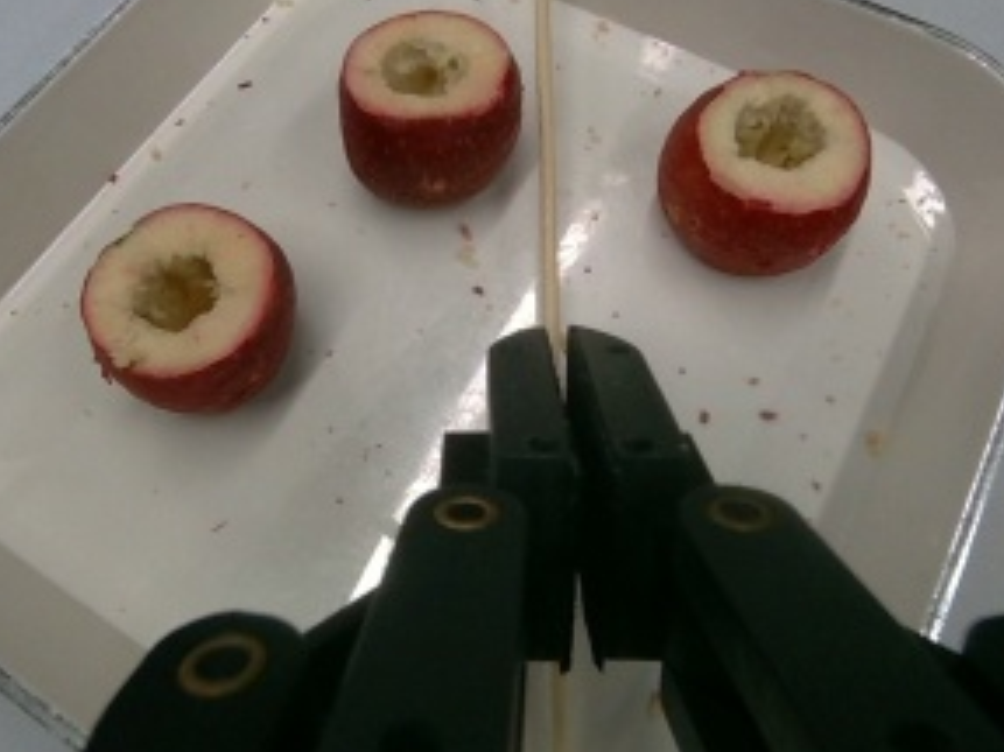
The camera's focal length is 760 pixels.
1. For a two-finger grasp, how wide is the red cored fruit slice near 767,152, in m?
roughly 0.029 meters
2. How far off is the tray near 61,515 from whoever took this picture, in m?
Depth: 0.112 meters.
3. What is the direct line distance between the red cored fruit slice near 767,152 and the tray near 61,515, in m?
It comes to 0.121 meters.
